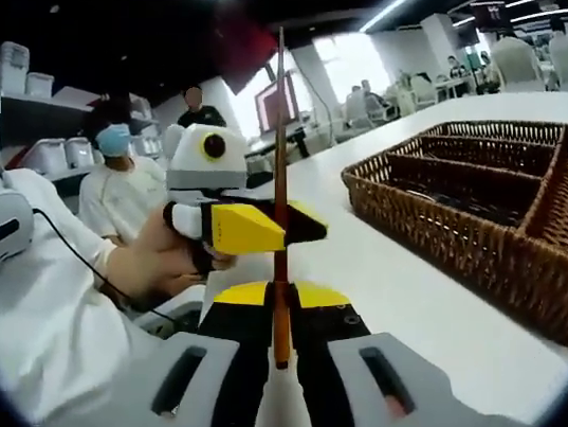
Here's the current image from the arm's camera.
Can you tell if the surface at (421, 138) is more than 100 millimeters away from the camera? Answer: yes
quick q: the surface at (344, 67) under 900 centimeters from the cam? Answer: yes
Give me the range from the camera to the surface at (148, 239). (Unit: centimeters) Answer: approx. 22.1 centimeters
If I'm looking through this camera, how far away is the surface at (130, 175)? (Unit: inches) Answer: approx. 29.6 inches
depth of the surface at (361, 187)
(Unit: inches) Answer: approx. 9.7 inches
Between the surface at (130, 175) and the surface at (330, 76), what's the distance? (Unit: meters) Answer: approx. 4.242 meters
